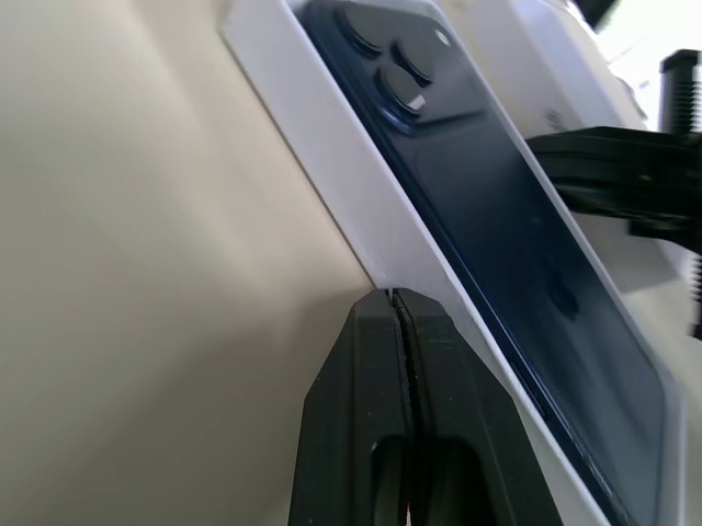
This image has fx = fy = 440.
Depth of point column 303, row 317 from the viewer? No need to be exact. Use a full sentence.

Looking through the camera, point column 303, row 317 is about 0.09 meters away.

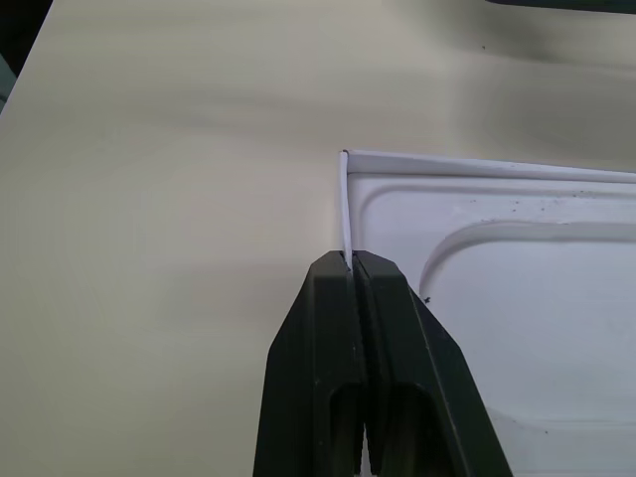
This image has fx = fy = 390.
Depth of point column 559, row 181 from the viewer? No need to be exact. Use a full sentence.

Looking through the camera, point column 559, row 181 is about 0.13 meters away.

